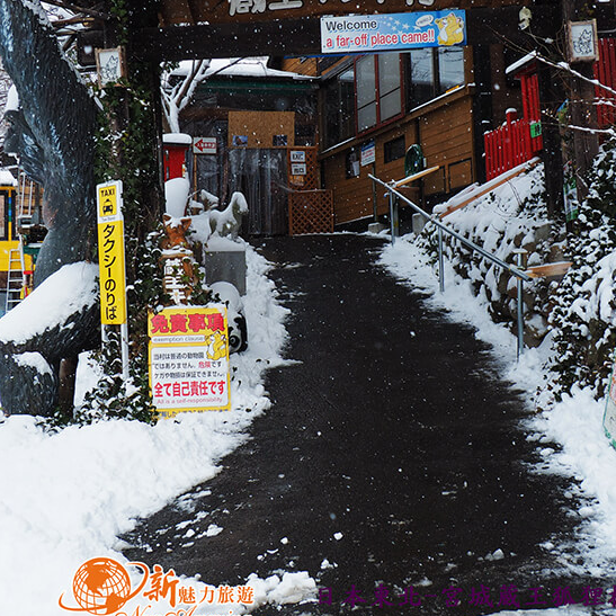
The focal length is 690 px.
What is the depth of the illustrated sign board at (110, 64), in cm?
653.5
